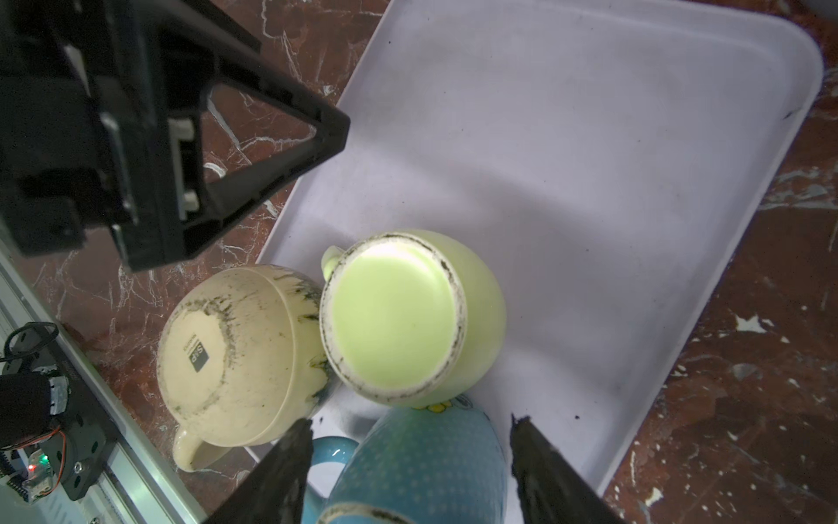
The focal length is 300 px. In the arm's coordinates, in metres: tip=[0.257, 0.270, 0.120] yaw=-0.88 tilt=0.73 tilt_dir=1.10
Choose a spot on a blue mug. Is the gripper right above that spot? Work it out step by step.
Blue mug: at (422, 467)
Where the gripper would land: (458, 377)
Offset right in the picture ≈ -0.002 m
Offset up in the picture ≈ -0.019 m
Picture right, in the arm's axes = (cos(yaw), sin(yaw)) = (cos(-0.88), sin(-0.88)) = (0.637, -0.771)
Picture up, in the arm's axes = (-sin(yaw), cos(yaw)) = (0.771, 0.637)
Move = offset right · picture right + offset up · picture up = -0.002 · (0.637, -0.771) + (-0.019) · (0.771, 0.637) = (-0.016, -0.011) m
Target = tip + move = (0.257, 0.270) + (-0.016, -0.011) = (0.241, 0.259) m
Distance to move = √((-0.016)² + (-0.011)²) = 0.019 m
Lined up (within 0.02 m)? 0.019 < 0.02, so yes
